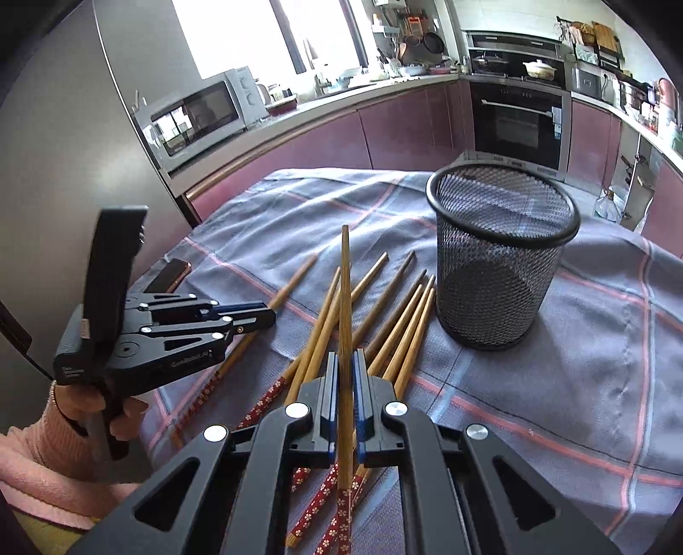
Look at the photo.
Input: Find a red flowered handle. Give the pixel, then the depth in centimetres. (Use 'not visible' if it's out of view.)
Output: (344, 506), 10.7 centimeters
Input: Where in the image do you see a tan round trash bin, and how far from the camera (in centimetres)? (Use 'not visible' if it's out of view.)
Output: not visible
